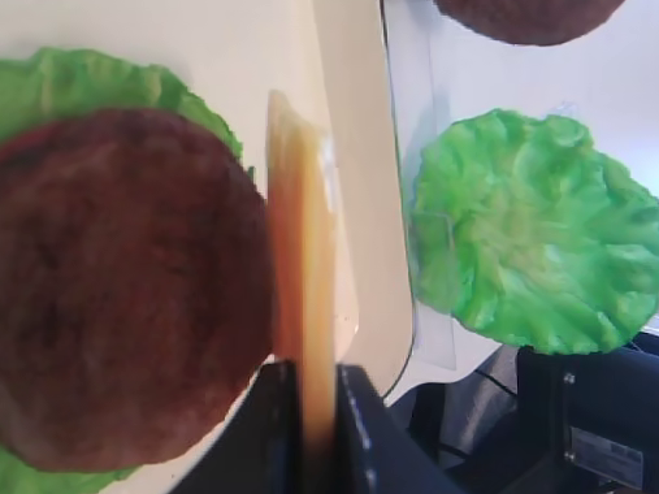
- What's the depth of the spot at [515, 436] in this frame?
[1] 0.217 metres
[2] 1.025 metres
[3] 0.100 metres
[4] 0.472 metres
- 4
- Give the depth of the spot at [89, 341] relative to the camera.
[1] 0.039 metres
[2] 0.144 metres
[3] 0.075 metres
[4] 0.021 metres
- 2
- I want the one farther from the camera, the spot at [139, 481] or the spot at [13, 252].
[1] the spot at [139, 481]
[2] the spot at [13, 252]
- 1
